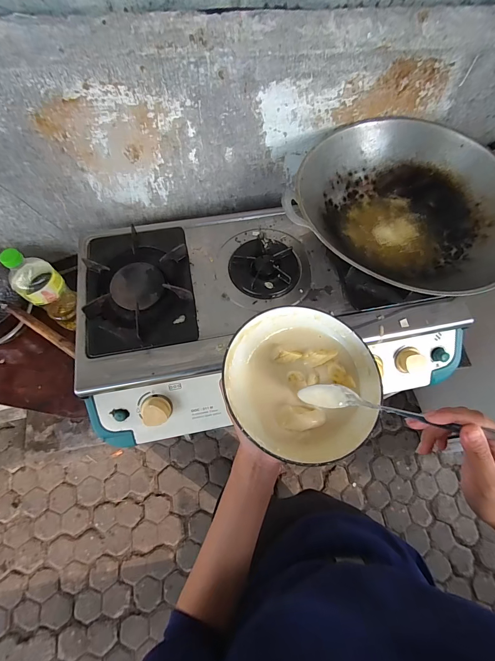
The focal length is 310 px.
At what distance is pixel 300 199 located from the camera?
0.519 m

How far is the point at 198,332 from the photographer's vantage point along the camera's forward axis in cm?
55.9

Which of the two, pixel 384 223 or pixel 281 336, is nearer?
pixel 281 336

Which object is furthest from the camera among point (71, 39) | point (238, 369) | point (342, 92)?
point (342, 92)

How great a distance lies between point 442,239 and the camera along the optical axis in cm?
58.3

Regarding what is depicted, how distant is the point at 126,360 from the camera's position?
0.525m

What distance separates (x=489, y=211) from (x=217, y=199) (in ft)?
1.727

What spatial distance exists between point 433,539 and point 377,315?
1140 mm

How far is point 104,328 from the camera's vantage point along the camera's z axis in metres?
0.549

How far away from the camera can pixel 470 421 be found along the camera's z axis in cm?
25.1

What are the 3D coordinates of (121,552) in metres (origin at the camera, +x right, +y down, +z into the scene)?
(-0.463, 0.814, 1.141)

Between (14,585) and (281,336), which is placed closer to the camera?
(281,336)

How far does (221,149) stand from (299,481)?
1191 mm

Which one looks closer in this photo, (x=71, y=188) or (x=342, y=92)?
(x=342, y=92)

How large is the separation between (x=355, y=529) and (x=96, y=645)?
4.006ft

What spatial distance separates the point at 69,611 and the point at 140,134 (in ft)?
4.825

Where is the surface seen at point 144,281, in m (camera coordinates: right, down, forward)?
(-0.192, -0.092, 0.581)

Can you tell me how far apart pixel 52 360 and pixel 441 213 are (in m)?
0.882

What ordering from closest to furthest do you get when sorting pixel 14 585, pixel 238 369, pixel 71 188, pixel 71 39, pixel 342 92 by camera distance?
1. pixel 238 369
2. pixel 71 39
3. pixel 342 92
4. pixel 71 188
5. pixel 14 585

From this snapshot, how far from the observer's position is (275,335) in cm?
38.5

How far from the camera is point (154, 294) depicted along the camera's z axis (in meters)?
0.577

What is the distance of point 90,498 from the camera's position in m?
1.211

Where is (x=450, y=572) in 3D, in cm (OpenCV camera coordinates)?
(75.9, 90.2, 116.2)
